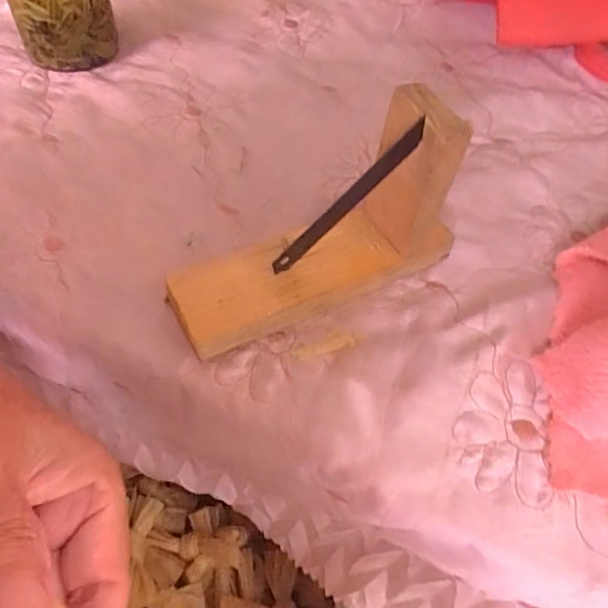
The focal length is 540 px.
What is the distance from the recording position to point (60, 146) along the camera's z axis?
1.168ft

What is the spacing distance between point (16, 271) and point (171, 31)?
10.12 inches

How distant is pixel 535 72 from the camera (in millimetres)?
449

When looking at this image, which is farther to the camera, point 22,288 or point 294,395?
point 22,288

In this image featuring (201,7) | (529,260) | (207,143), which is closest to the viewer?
(529,260)

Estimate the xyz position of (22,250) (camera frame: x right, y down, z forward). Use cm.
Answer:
(-15.8, -3.0, 30.5)

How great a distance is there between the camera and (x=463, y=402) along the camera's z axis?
26.1 cm

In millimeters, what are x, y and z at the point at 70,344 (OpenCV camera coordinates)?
(-126, 22, 294)

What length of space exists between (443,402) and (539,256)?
5.12 inches

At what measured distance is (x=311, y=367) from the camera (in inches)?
10.56

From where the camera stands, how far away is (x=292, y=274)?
281 mm

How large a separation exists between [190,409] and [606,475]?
0.20m

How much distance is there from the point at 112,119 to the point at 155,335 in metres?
0.18

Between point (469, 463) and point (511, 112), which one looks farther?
point (511, 112)

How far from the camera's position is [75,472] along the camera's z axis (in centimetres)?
18.9

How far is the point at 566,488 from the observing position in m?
0.24

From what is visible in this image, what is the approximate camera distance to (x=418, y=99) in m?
0.25

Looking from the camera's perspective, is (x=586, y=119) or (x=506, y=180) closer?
(x=506, y=180)

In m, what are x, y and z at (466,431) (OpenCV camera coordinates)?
(0.076, 0.060, 0.256)

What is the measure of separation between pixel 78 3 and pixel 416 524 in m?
0.39

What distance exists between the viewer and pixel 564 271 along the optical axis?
0.31 m

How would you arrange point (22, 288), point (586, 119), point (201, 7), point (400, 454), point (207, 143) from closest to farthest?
point (400, 454) → point (22, 288) → point (207, 143) → point (586, 119) → point (201, 7)

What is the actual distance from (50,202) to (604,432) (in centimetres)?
32.3
